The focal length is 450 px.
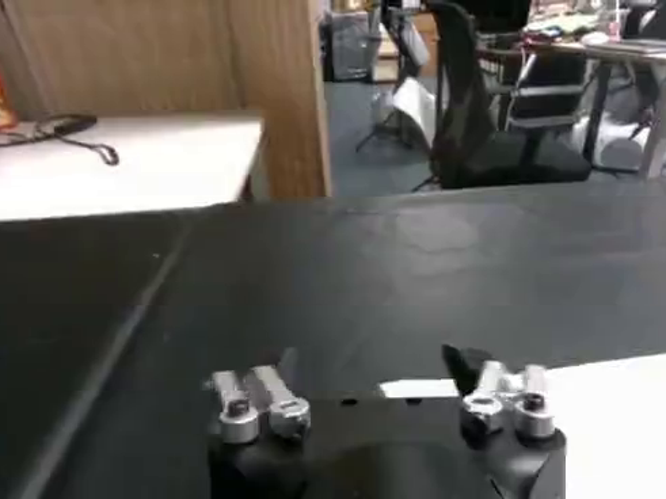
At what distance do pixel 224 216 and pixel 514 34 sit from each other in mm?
2223

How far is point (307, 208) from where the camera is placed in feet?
1.74

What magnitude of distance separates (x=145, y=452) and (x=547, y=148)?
5.513ft

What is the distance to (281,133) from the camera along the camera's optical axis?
3.536 feet

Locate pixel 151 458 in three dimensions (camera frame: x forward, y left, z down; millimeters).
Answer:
(250, 100, 116)

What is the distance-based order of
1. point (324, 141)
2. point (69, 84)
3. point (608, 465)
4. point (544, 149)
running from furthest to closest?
point (544, 149) > point (69, 84) > point (324, 141) > point (608, 465)

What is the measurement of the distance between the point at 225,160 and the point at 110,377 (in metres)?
0.50

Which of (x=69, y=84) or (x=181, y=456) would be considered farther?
(x=69, y=84)

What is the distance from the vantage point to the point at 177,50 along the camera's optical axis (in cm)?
121.1

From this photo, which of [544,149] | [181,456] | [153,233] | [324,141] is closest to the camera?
[181,456]

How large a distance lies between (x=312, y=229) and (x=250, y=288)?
11.6 cm

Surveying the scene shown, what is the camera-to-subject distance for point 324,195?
1042mm

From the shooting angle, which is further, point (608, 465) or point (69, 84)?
point (69, 84)

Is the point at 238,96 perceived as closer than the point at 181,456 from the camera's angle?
No

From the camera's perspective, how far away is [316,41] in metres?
0.86

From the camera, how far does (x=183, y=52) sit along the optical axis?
1217 mm

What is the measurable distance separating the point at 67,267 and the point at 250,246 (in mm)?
176

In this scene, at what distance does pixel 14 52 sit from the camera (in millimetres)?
1129

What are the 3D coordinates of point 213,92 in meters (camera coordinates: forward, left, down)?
(1.278, 0.337, -0.444)

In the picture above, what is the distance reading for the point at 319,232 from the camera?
0.47 m

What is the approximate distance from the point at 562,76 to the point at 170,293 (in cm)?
407.9

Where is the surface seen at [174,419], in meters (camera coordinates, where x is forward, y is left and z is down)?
(0.273, 0.095, 0.103)

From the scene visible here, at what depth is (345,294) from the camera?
376 millimetres
